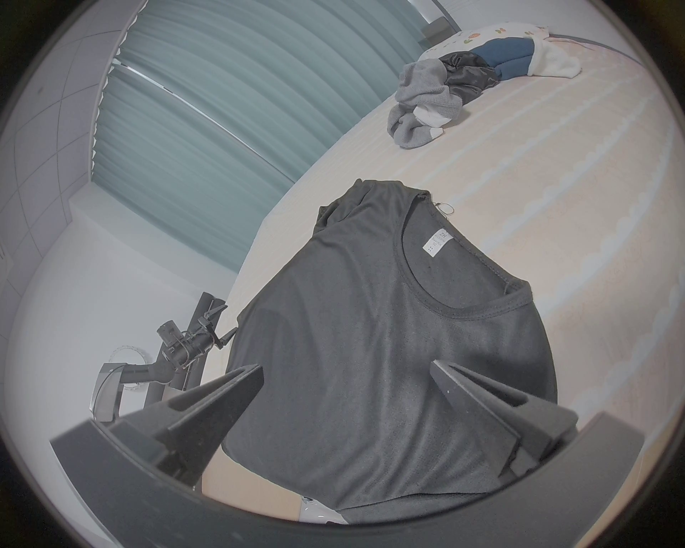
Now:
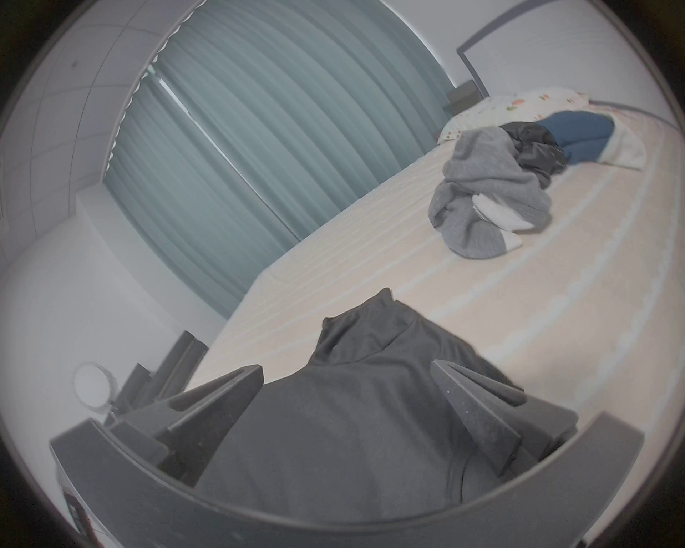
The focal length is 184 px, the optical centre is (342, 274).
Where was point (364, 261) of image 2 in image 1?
[346, 173]
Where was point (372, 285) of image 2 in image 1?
[351, 183]
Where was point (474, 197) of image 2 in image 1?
[414, 110]
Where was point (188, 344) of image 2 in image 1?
[209, 304]
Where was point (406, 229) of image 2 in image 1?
[376, 145]
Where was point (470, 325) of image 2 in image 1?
[404, 179]
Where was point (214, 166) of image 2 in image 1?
[201, 130]
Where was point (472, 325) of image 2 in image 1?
[404, 178]
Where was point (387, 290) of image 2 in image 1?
[359, 180]
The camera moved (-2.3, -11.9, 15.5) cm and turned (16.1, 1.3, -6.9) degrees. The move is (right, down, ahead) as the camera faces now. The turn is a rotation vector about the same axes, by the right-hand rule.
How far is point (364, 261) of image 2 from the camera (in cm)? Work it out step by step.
Same point in image 1: (346, 173)
Lens distortion: too large to triangulate
Estimated depth ≈ 44.1 cm
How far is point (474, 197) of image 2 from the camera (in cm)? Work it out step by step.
Same point in image 1: (414, 110)
Lens distortion: too large to triangulate
Estimated depth ≈ 24.2 cm
